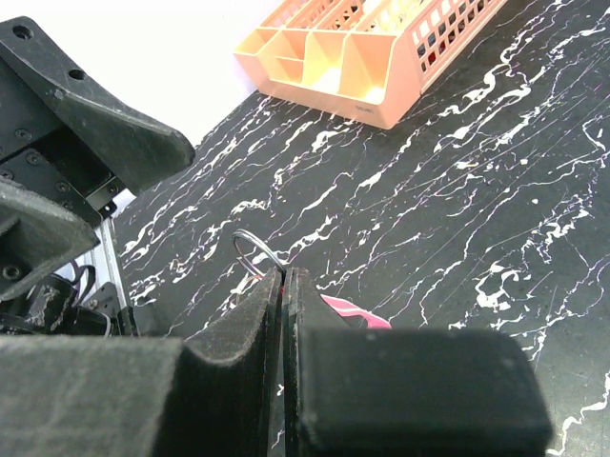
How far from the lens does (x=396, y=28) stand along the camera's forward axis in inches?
20.30

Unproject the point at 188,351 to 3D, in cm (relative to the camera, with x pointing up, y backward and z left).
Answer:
(-1.3, -3.9, 1.2)

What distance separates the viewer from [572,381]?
24.7 cm

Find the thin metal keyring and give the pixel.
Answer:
(250, 245)

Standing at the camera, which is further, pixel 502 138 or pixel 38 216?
pixel 502 138

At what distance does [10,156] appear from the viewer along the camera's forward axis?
0.18 m

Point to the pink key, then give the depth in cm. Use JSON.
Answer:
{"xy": [349, 310], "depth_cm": 35.5}

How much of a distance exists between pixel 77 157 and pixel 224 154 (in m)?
0.43

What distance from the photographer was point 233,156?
0.61 metres

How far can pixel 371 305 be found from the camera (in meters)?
0.35

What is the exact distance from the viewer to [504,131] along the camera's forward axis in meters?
0.39

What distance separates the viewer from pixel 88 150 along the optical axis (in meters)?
0.22

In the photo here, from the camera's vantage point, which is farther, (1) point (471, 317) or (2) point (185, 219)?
(2) point (185, 219)

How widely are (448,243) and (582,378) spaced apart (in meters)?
0.14

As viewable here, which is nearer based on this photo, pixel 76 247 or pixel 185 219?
pixel 76 247

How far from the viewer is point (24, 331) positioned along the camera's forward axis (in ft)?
1.28

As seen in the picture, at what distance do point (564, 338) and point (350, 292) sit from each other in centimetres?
17.6

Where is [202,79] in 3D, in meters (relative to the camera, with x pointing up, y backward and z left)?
(0.275, -0.673, 0.186)

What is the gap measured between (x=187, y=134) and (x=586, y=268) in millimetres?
648
